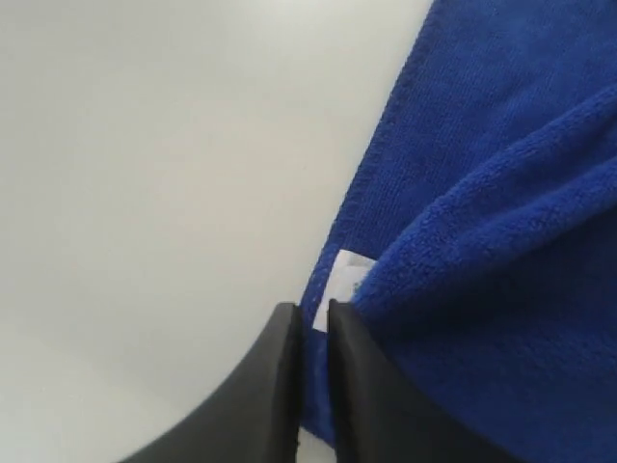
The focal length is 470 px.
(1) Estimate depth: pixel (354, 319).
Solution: 11 centimeters.
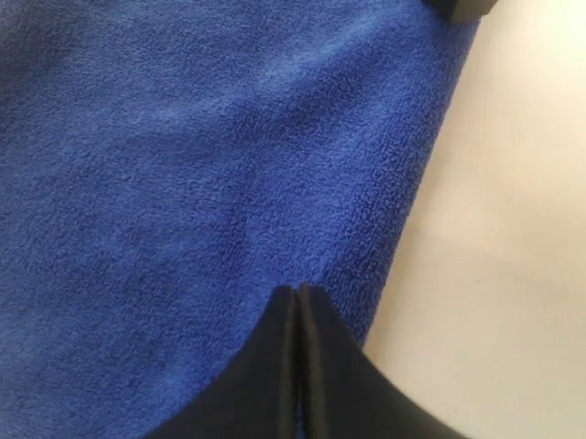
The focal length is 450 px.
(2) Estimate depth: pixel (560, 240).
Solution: 15 centimeters.
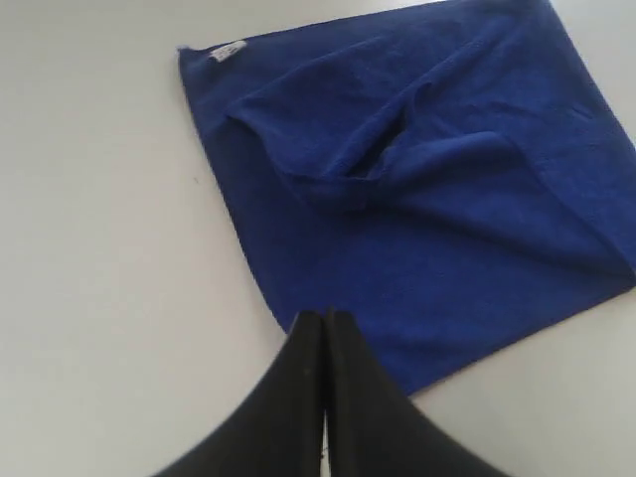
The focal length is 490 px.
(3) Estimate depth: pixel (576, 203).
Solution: 38 centimeters.
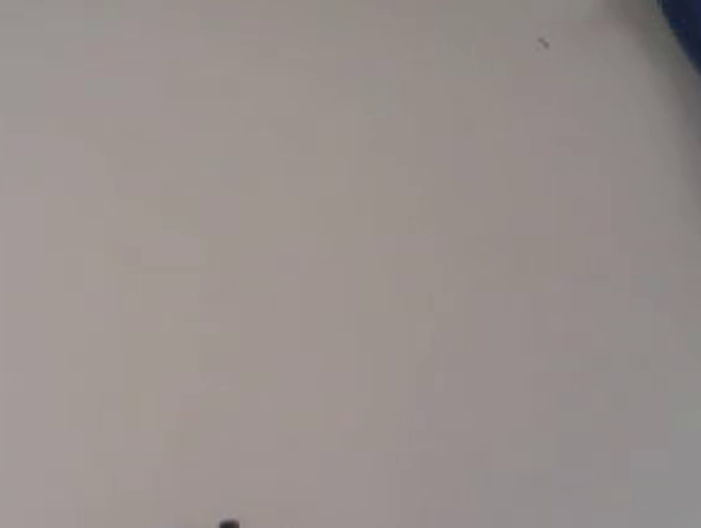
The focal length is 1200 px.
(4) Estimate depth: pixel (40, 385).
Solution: 28 centimeters.
